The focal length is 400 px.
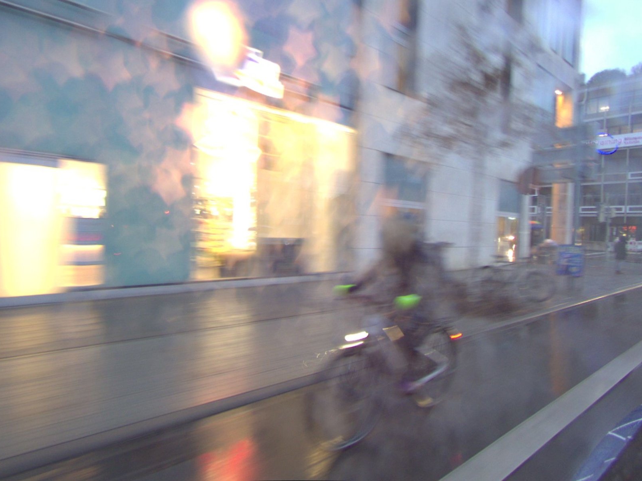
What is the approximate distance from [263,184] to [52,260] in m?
4.43

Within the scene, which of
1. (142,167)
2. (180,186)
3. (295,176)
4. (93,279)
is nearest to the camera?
(93,279)

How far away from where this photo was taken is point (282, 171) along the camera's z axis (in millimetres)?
14518

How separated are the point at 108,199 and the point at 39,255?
4.68 ft

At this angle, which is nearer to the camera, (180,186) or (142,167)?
(142,167)

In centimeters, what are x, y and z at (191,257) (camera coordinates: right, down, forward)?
(-267, 33, 811)

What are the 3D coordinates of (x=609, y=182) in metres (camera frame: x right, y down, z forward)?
(37.17, -7.26, 53.21)

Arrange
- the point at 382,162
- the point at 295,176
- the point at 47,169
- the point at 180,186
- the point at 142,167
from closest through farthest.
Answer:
the point at 47,169, the point at 142,167, the point at 180,186, the point at 382,162, the point at 295,176

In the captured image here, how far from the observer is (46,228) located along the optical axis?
639 cm

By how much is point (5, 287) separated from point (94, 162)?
239 centimetres

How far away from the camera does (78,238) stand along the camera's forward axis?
6.71 meters

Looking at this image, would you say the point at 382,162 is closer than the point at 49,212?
No

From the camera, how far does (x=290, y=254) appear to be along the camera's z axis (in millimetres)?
14706

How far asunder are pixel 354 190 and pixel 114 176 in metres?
6.34

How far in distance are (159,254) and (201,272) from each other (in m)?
0.94

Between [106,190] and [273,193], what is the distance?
369 cm

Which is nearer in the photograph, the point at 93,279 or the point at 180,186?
the point at 93,279

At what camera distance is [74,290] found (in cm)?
670

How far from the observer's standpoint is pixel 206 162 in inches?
326

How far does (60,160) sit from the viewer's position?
6.47m

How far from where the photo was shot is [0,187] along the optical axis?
19.5 ft

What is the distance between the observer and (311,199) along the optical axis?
10268 mm

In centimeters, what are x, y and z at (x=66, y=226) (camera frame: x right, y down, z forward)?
(-433, -24, 657)
